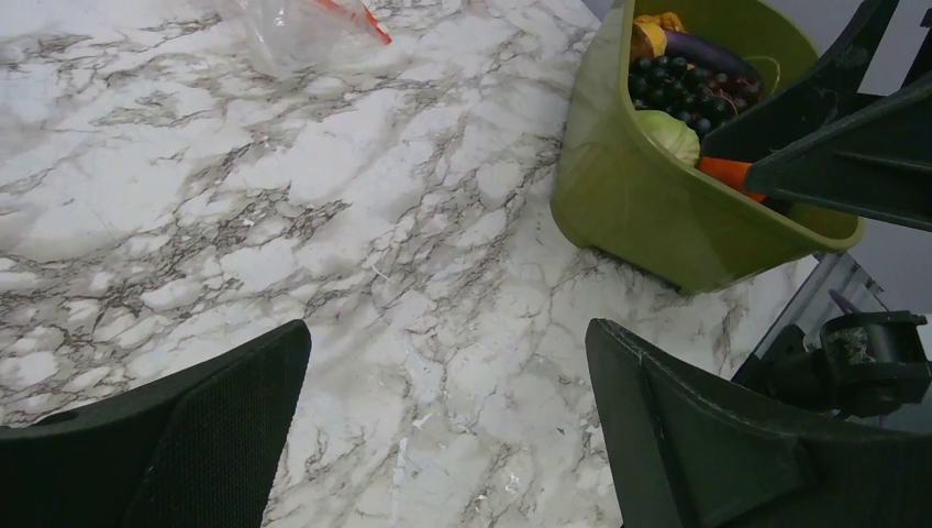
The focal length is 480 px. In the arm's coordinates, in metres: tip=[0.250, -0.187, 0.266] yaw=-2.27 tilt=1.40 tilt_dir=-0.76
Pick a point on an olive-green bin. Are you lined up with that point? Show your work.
Olive-green bin: pixel (639, 206)
Where the gripper would land if lowered vertically: (340, 450)
Gap right in the picture ≈ 0.229 m
Gap up in the picture ≈ 0.207 m
Picture right, in the arm's axes = (cos(yaw), sin(yaw)) = (cos(-2.27), sin(-2.27)) = (-0.644, -0.765)
Picture up, in the arm's axes = (-sin(yaw), cos(yaw)) = (0.765, -0.644)
Move = gap right * picture right + gap up * picture up = 0.229 * (-0.644, -0.765) + 0.207 * (0.765, -0.644) = (0.011, -0.308) m
Goal = tip + move = (0.250, -0.187) + (0.011, -0.308) = (0.261, -0.495) m
Distance to move = sqrt(0.011^2 + (-0.308)^2) = 0.308 m
Lined up (within 0.02 m)? 0.308 >= 0.02, so no
